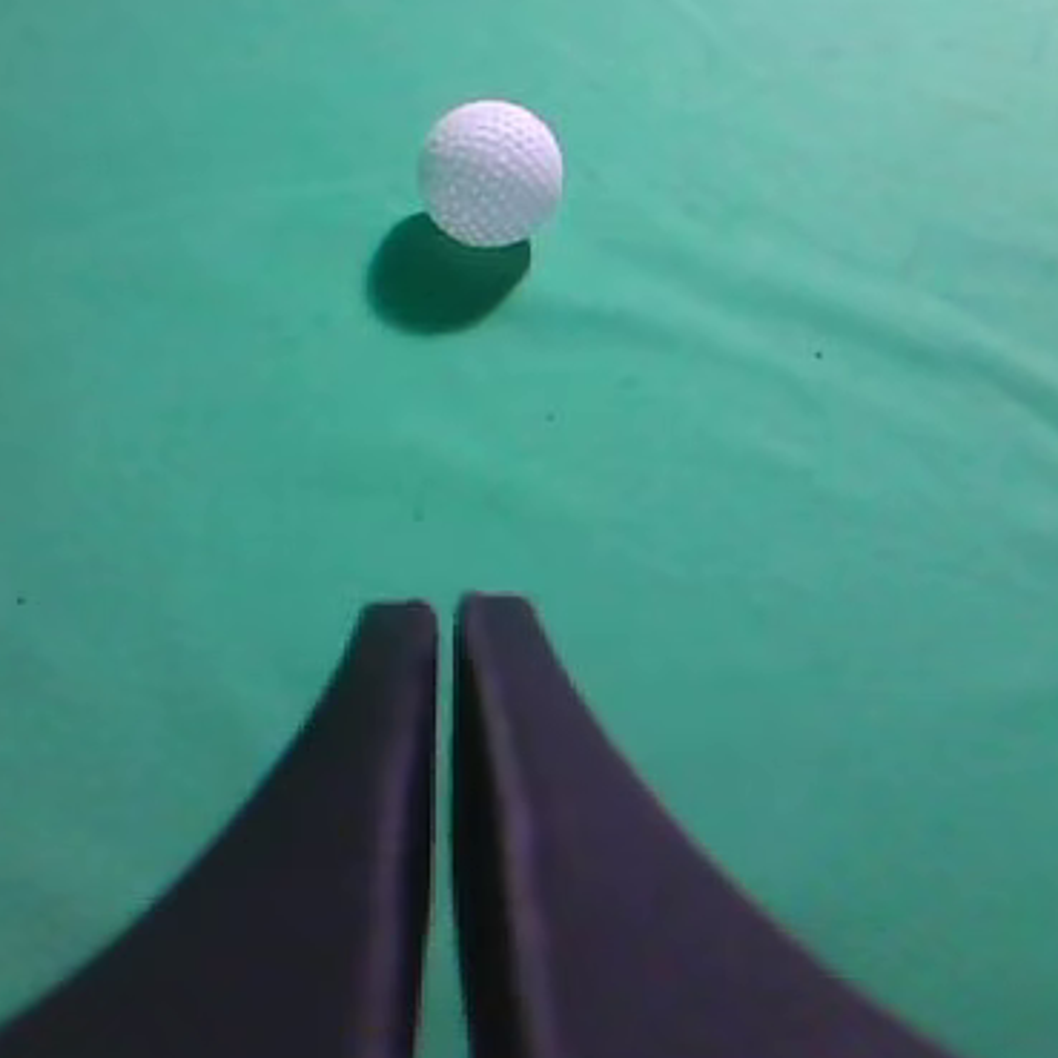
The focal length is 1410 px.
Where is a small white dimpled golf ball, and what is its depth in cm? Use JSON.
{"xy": [491, 170], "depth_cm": 36.8}
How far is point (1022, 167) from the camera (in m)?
0.434
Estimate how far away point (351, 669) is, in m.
0.102
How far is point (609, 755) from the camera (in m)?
0.092
